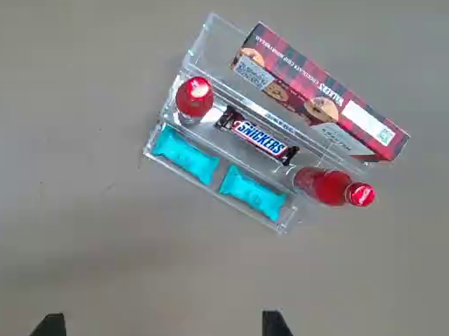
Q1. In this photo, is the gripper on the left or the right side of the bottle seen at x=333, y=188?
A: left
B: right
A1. A

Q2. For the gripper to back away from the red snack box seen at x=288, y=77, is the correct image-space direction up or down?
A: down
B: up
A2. A

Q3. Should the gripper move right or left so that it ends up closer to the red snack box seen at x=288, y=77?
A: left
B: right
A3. B

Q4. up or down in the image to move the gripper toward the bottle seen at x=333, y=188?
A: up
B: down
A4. A

